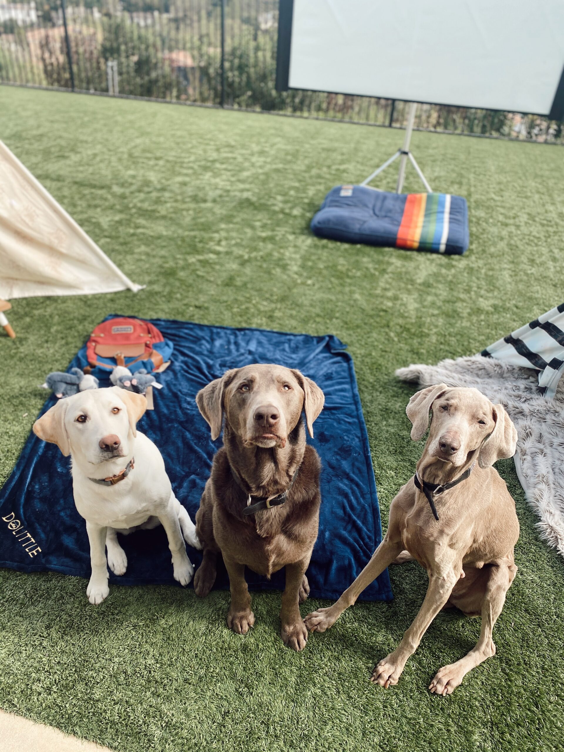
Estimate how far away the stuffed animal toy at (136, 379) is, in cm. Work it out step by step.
Edges: (109, 377), (162, 386)
Actual size ≈ 37.5 cm
Size in the image = √((162 − 109)² + (386 − 377)²) = 54 px
Focal length ≈ 520 px
Depth = focal length × actual size / size in the image = 520 × 37.5 / 54 = 361.1 cm
